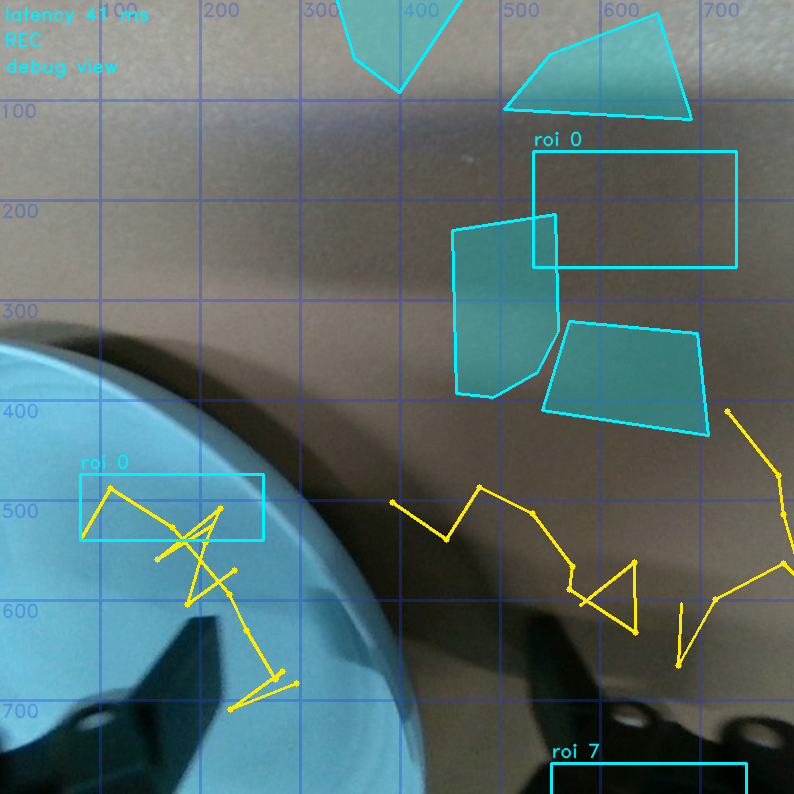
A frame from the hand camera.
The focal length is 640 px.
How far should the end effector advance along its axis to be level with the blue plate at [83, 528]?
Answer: 2.1 centimetres
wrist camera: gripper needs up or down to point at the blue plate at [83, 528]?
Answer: up
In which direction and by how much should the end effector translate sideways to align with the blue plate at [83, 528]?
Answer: left by 8.4 centimetres
